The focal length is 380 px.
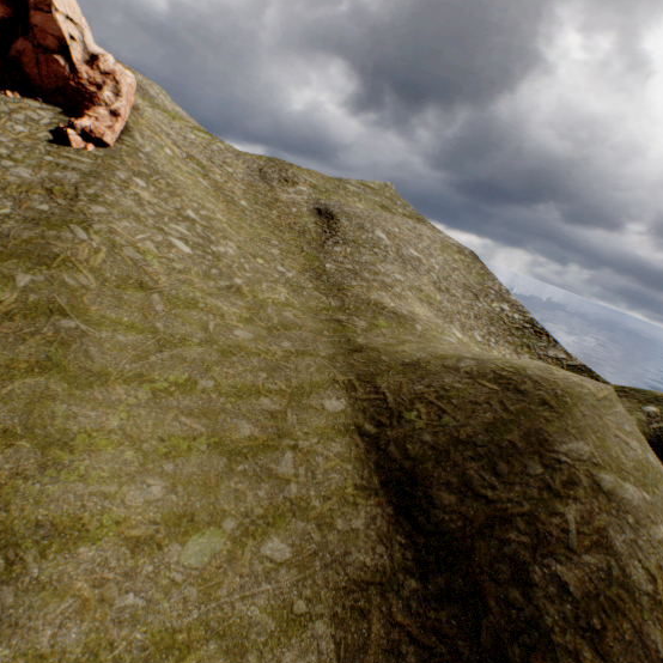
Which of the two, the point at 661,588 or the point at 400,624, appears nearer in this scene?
the point at 400,624

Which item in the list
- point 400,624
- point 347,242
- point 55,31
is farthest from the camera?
point 347,242

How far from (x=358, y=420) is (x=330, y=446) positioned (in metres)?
2.11

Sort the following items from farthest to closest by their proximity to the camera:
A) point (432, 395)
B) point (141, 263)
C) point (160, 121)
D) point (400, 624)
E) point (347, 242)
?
1. point (160, 121)
2. point (347, 242)
3. point (141, 263)
4. point (432, 395)
5. point (400, 624)

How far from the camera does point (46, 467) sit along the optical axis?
41.2 feet

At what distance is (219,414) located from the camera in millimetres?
16970

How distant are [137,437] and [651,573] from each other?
18661 mm

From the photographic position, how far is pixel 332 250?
36.7 metres

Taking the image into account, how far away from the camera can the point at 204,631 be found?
11418mm

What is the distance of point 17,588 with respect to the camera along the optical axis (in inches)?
410

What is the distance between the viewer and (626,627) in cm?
1224

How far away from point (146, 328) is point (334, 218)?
2909 cm

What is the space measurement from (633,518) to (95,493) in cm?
1873

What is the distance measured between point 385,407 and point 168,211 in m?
20.5

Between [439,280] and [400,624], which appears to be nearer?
[400,624]

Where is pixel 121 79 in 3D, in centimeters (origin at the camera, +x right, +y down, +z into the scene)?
(-1684, -2031, 3003)

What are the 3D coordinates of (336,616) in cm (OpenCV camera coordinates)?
(19, 892, 1247)

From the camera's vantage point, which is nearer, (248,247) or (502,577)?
(502,577)

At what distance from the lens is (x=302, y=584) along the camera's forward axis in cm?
1295

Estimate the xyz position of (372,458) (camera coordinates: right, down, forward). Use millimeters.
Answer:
(1793, 5397, 16609)

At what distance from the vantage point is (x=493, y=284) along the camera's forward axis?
4936cm

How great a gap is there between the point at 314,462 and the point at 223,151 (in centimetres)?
4609

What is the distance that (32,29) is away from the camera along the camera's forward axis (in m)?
26.5
